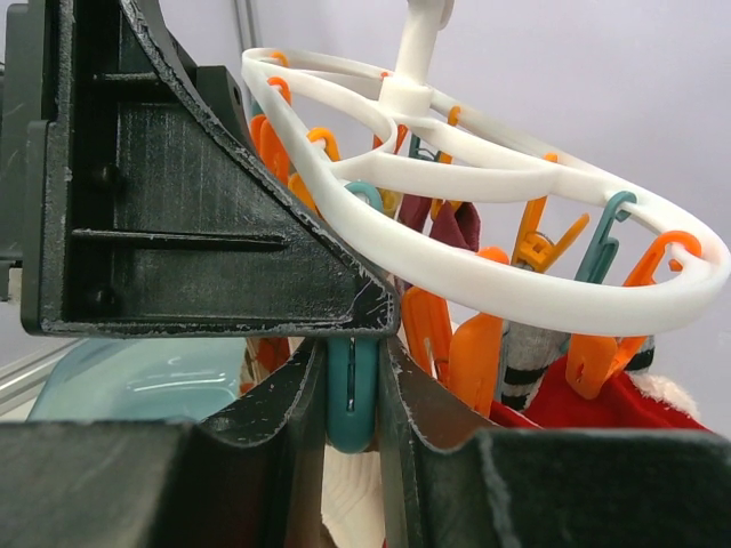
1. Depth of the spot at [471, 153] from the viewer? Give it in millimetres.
199 mm
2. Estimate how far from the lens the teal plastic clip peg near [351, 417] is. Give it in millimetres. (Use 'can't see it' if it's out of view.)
120 mm
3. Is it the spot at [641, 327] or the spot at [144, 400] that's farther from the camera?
the spot at [144, 400]
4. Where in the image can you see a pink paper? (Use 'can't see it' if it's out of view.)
can't see it
